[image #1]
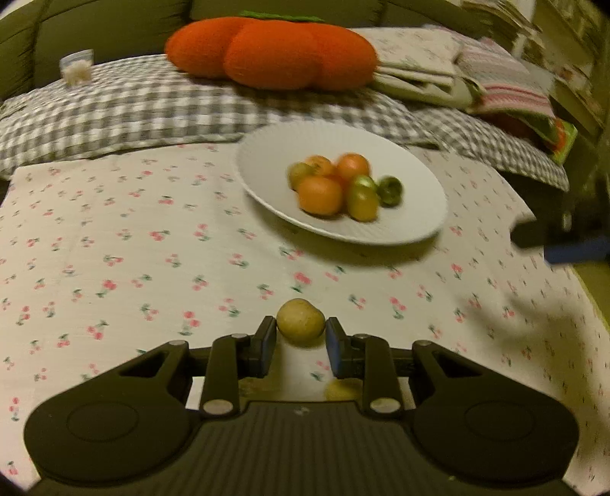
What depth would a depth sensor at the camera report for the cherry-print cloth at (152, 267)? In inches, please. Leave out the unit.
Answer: 8.0
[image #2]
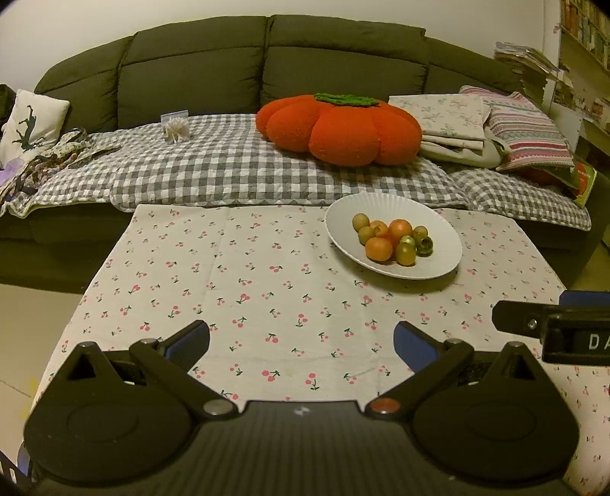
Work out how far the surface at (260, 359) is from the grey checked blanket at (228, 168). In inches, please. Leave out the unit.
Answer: 14.5
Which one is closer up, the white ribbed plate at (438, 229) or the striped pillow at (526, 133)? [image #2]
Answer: white ribbed plate
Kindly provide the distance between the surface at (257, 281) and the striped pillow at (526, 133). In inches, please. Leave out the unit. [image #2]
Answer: 32.7
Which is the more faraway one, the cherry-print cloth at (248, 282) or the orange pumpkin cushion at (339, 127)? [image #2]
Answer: orange pumpkin cushion
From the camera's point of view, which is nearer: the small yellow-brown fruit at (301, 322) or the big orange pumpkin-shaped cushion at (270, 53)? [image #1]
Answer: small yellow-brown fruit
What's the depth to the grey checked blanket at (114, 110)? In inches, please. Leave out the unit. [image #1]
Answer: 11.4
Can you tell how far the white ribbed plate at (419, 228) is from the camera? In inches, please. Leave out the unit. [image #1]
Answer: 9.0
